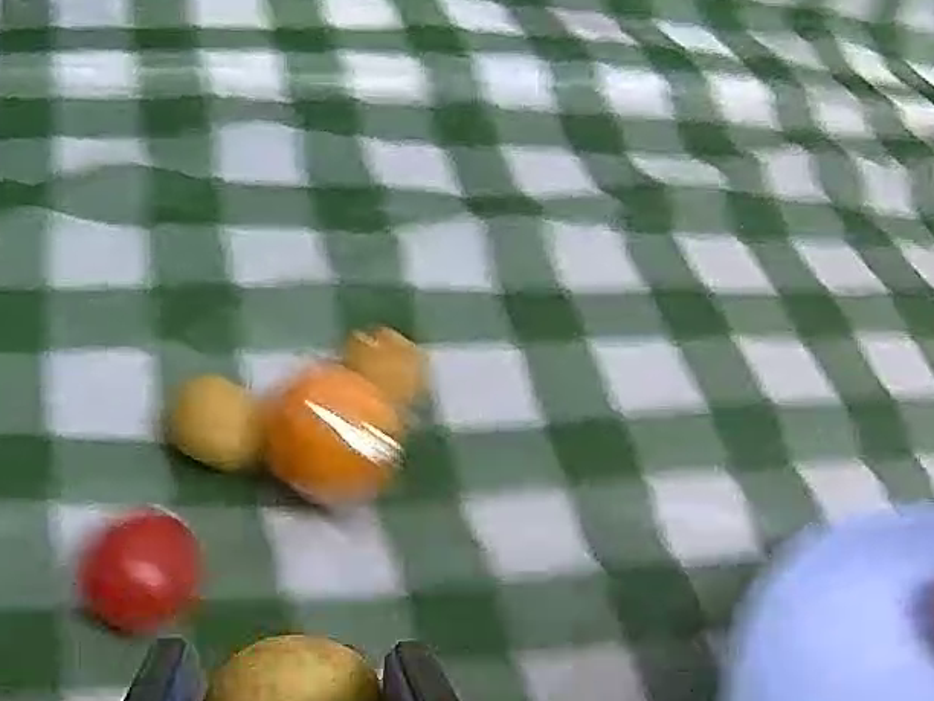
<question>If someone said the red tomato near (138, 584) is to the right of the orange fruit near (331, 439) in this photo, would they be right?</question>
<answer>No.</answer>
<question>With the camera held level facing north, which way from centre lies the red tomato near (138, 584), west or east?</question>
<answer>West.</answer>
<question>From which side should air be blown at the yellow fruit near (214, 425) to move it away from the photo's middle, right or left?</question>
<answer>Right.</answer>
